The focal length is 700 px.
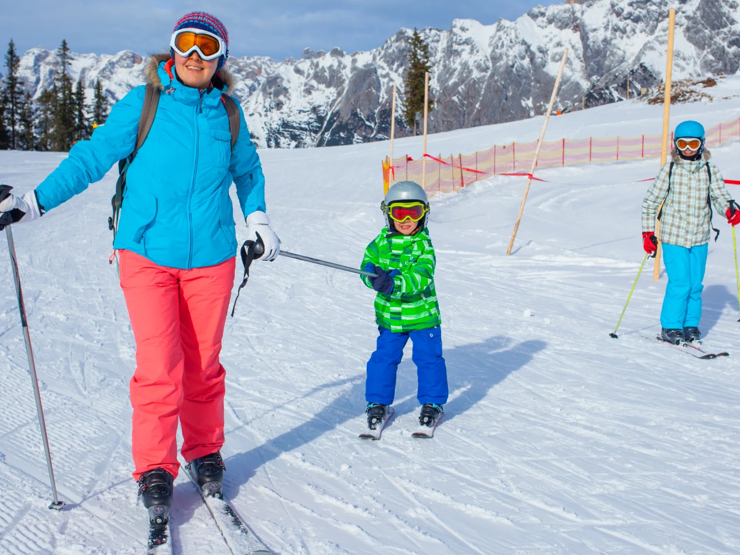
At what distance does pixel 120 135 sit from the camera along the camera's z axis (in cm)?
277

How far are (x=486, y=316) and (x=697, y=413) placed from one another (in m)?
3.04

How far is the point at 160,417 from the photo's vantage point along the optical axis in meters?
2.79

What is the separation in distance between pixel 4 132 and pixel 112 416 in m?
59.4

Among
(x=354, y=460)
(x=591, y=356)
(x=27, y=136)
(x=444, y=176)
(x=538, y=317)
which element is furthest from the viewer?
(x=27, y=136)

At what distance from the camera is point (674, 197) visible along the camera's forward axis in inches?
237

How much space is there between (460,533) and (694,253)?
415cm

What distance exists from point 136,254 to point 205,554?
3.87 ft

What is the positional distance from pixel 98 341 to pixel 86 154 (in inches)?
144

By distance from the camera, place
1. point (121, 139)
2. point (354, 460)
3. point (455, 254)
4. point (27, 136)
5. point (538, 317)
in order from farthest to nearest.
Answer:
point (27, 136), point (455, 254), point (538, 317), point (354, 460), point (121, 139)

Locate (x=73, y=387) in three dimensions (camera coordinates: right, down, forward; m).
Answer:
(-1.98, 0.74, 4.78)

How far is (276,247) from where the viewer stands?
3.07m

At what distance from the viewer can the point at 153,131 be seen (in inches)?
111

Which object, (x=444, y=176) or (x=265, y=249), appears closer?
(x=265, y=249)

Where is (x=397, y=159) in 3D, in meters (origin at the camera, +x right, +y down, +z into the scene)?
(1.06, -4.51, 26.68)

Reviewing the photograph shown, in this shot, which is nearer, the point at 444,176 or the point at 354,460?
the point at 354,460

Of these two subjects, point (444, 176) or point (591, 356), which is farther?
point (444, 176)

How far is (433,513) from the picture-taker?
2978mm

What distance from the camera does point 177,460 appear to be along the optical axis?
9.61 ft

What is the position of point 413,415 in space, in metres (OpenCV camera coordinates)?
(0.27, 0.86, 4.33)

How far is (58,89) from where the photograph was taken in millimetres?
59275

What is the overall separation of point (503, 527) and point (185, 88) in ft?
7.24

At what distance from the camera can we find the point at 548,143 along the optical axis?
27169 mm
